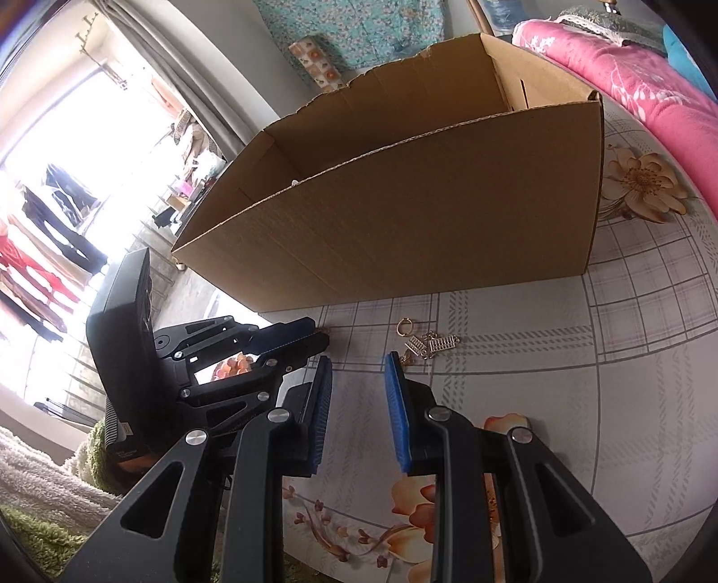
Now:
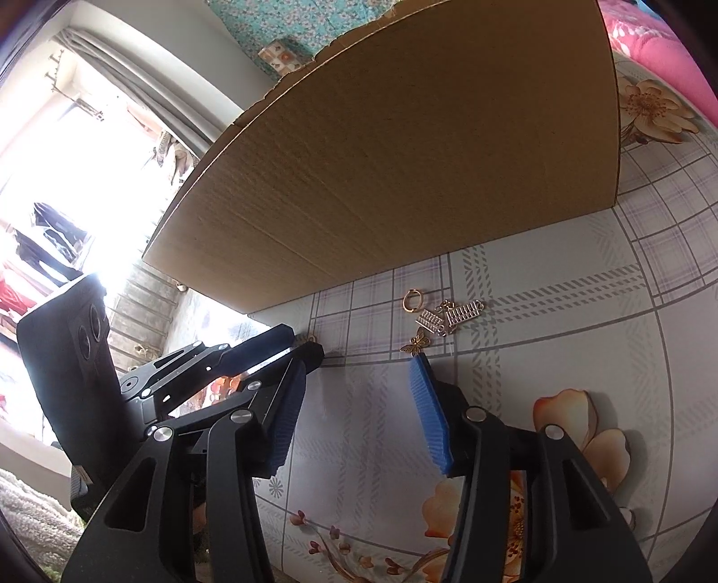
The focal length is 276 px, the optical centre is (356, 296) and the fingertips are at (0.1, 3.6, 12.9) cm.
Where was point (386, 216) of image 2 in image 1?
[399, 260]
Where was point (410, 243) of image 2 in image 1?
[410, 281]
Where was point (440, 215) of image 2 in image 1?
[440, 265]
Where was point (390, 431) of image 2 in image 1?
[373, 426]
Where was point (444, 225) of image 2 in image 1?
[441, 273]
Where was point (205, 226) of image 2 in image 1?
[243, 243]
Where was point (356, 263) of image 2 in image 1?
[364, 289]
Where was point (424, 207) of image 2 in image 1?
[429, 258]
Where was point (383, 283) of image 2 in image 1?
[383, 308]
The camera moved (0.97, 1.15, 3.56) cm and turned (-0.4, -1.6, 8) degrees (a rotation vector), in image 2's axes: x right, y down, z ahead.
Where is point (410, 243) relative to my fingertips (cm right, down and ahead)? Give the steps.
Match in image 1: (410, 281)
Lens distortion: small
Corrected for the turn = (410, 281) rotated by (0.4, 1.6, -8) degrees = (415, 271)
Disparity in y = 271 - 243 = 28 px
Pixels from centre = 271 - 296 = -25 px
Depth = (focal length · move down - pixels from centre · move ahead) / disparity = (276 · 1.15 - (-25) · 3.56) / 28 = (317.4 - (-89)) / 28 = 406.4 / 28 = 14.5 cm
Right of the camera = (x - centre x) · depth / focal length = (410 - 356) · 14.5 / 276 = 2.8 cm
Down from the camera = (y - centre y) · depth / focal length = (243 - 296) · 14.5 / 276 = -2.8 cm
From the fingertips = (right, down, depth) - fingertips = (2.8, -2.8, 14.5) - (0.1, 3.6, 12.9) = (2.7, -6.4, 1.6) cm
Between the fingers? no
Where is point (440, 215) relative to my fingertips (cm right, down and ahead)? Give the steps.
Match in image 1: (440, 265)
Lens distortion: too large to triangulate
Depth by eye ≈ 11.6 cm
Right of the camera ≈ 3.8 cm
Down from the camera ≈ -3.6 cm
From the fingertips = (right, down, depth) - fingertips = (3.8, -3.6, 11.6) - (0.1, 3.6, 12.9) = (3.7, -7.2, -1.3) cm
Between the fingers? no
